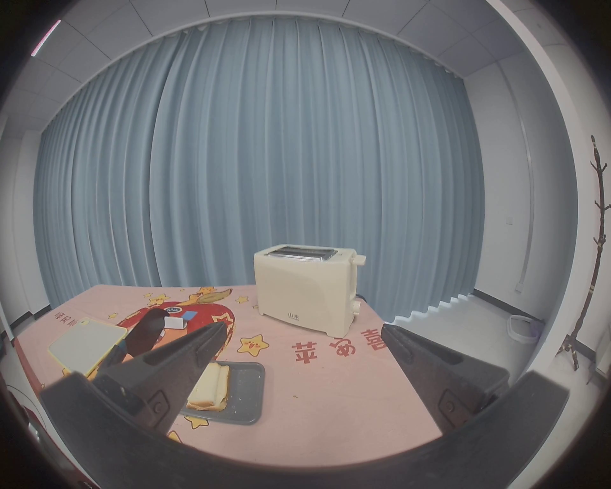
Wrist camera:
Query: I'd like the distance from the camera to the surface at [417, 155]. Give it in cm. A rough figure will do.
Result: 107 centimetres
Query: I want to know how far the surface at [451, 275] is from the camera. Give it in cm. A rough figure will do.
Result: 137 centimetres
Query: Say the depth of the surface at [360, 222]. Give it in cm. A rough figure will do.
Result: 109 centimetres
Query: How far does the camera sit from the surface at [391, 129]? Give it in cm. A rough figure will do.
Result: 100 centimetres
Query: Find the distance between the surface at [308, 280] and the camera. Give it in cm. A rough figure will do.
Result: 31 centimetres
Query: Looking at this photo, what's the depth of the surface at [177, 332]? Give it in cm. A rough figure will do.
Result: 30 centimetres
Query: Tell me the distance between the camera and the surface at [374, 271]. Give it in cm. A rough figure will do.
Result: 120 centimetres
